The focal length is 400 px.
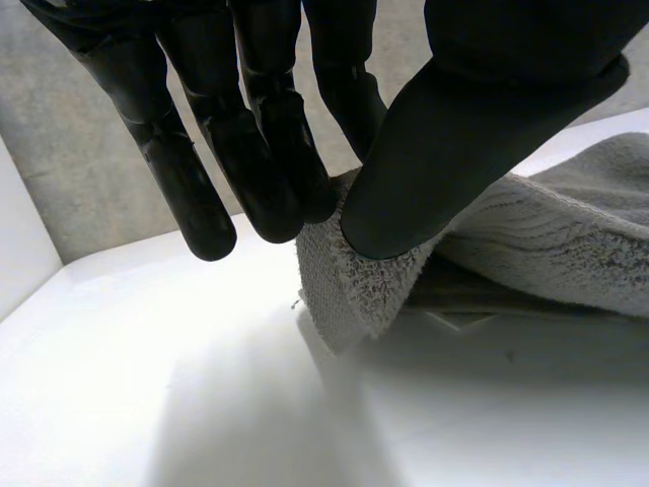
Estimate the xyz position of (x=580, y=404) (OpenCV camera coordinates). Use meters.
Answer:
(0.112, 0.069, 0.174)

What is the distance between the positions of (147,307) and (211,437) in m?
0.21

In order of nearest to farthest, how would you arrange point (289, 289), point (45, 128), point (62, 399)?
point (62, 399)
point (289, 289)
point (45, 128)

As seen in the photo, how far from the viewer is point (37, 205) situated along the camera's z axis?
596 mm

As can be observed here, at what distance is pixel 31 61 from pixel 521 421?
0.70 m

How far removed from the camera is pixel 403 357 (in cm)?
23.0

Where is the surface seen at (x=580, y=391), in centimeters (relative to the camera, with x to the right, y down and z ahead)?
(11.7, 6.6, 18.0)

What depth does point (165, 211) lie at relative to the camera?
0.65m

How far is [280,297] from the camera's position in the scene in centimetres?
33.8

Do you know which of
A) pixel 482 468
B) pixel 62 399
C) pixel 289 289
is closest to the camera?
pixel 482 468

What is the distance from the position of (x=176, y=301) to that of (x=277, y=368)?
0.570ft

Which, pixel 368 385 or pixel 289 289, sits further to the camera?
pixel 289 289

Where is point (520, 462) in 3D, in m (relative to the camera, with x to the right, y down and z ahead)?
(0.077, 0.085, 0.155)

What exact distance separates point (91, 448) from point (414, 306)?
0.21m

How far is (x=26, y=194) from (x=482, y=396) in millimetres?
652

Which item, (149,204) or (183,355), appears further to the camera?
(149,204)

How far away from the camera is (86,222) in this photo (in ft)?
2.04

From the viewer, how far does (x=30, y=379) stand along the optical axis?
0.30m

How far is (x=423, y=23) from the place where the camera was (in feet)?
2.13

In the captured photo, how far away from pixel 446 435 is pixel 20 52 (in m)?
0.69

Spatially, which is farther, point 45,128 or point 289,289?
point 45,128

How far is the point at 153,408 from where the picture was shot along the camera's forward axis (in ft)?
0.78

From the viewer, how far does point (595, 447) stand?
0.15 meters
